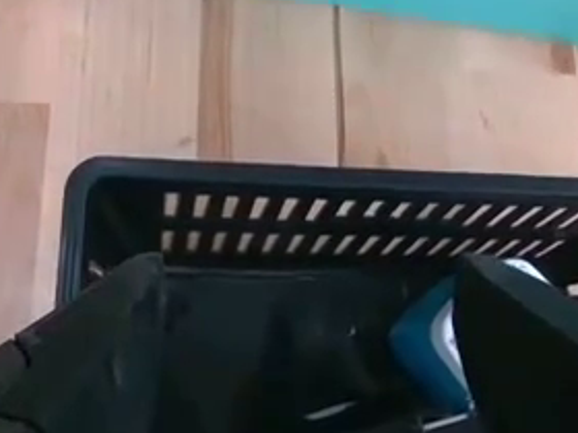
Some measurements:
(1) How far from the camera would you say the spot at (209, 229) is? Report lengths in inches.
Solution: around 6.5 inches
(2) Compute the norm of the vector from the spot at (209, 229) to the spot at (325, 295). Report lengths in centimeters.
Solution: around 4.7 centimeters
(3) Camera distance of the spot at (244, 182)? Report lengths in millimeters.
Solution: around 144 millimeters
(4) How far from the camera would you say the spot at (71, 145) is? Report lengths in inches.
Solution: around 7.6 inches
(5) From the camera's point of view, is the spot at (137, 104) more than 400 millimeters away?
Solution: no
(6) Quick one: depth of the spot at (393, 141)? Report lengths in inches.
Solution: around 8.5 inches
